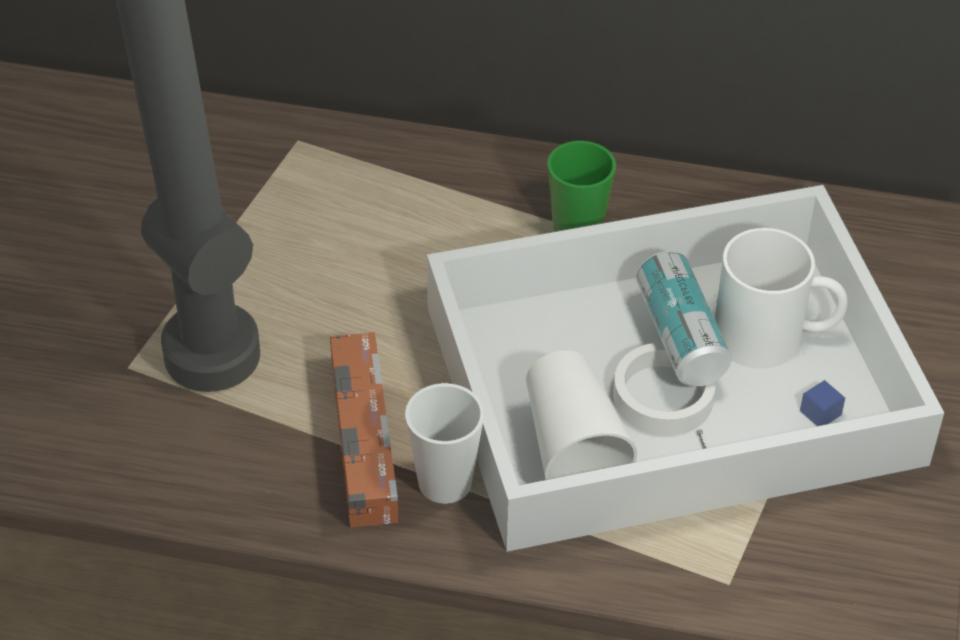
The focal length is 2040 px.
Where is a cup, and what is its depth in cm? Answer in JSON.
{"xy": [574, 418], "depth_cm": 178.7}
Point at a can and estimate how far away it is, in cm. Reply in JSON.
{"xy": [683, 319], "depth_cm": 187.5}
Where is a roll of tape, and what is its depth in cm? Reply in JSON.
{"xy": [651, 416], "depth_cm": 186.3}
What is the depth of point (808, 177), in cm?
243.8
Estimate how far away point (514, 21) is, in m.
2.356
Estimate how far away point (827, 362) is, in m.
1.942
